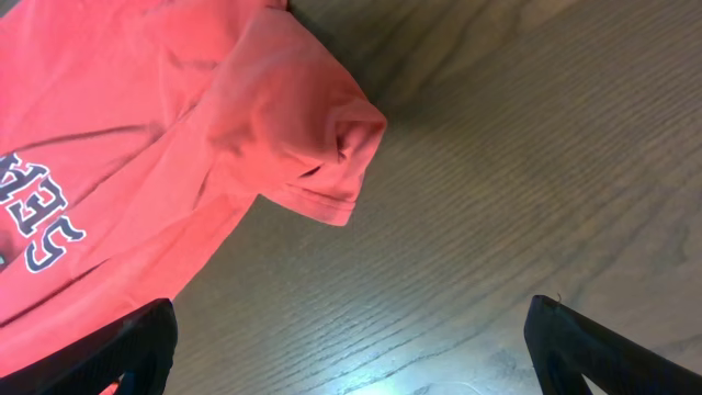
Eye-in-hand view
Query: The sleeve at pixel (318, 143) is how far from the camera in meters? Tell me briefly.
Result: 0.231m, roughly.
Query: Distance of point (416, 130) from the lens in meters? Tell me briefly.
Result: Maybe 0.250m.
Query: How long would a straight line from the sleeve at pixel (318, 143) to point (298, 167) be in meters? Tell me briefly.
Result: Roughly 0.021m.
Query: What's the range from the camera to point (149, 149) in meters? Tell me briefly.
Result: The depth is 0.281m.
